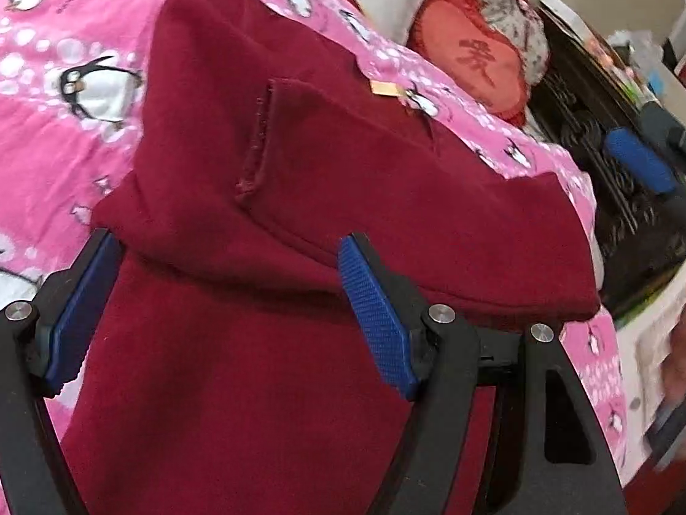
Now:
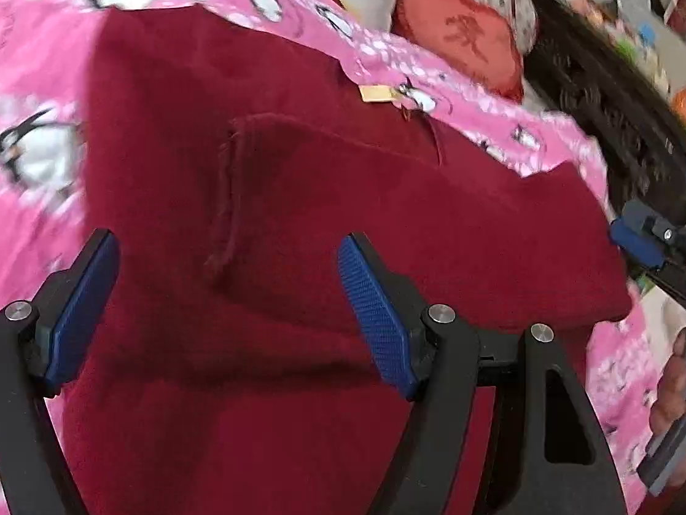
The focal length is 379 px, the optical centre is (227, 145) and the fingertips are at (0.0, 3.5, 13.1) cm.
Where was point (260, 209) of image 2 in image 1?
[283, 156]
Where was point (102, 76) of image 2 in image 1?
[165, 34]
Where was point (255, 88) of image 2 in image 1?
[287, 63]
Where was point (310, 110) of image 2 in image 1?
[329, 90]
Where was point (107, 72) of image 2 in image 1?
[170, 32]
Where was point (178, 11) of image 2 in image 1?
out of view
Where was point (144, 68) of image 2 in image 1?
[201, 33]
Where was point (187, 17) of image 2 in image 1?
out of view
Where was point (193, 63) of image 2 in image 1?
[239, 35]
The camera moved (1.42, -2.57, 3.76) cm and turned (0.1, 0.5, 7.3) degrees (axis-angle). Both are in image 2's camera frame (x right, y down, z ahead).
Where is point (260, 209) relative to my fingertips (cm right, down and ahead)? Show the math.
Match in image 1: (283, 156)
Lens distortion: small
Corrected for the turn = (283, 156) rotated by (-0.1, -0.5, -7.3) degrees = (281, 150)
Shift in y = 150 - 209 = -59 px
Pixels from centre = 150 - 145 = 5 px
Depth = (focal length * move down - pixels from centre * move ahead) / shift = (379 * (-2.57) - 5 * 3.76) / (-59) = (-974.03 - 18.8) / (-59) = -992.83 / (-59) = 16.8 cm
Right of the camera = (x - centre x) * depth / focal length = (260 - 227) * 16.8 / 379 = 1.5 cm
Down from the camera = (y - centre y) * depth / focal length = (209 - 145) * 16.8 / 379 = 2.8 cm
From the fingertips = (right, down, depth) - fingertips = (1.5, 2.8, 16.8) - (0.0, 3.5, 13.1) = (1.5, -0.7, 3.7) cm
Between the fingers? no
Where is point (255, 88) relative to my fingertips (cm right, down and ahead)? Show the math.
Match in image 1: (287, 63)
Lens distortion: small
Corrected for the turn = (287, 63) rotated by (-0.1, -0.5, -7.3) degrees = (273, 57)
Shift in y = 57 - 88 = -31 px
Pixels from centre = 57 - 145 = -88 px
Depth = (focal length * move down - pixels from centre * move ahead) / shift = (379 * (-2.57) - (-88) * 3.76) / (-31) = (-974.03 - (-330.88)) / (-31) = -643.15 / (-31) = 20.7 cm
Right of the camera = (x - centre x) * depth / focal length = (255 - 227) * 20.7 / 379 = 1.5 cm
Down from the camera = (y - centre y) * depth / focal length = (88 - 145) * 20.7 / 379 = -3.1 cm
From the fingertips = (right, down, depth) - fingertips = (1.5, -3.1, 20.7) - (0.0, 3.5, 13.1) = (1.5, -6.6, 7.6) cm
Between the fingers? no
